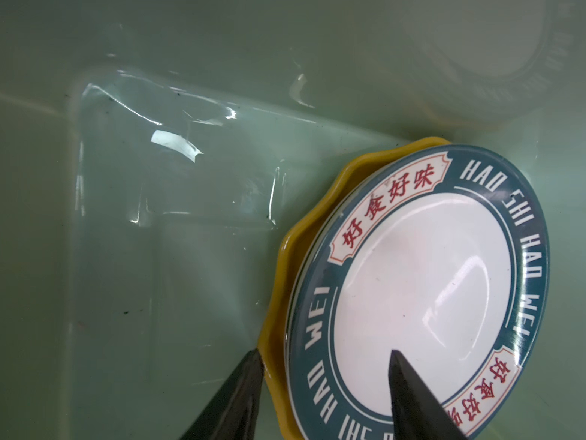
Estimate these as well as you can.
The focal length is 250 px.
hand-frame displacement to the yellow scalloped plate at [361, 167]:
2 cm to the right, 5 cm up, 6 cm forward
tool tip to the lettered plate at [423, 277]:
8 cm
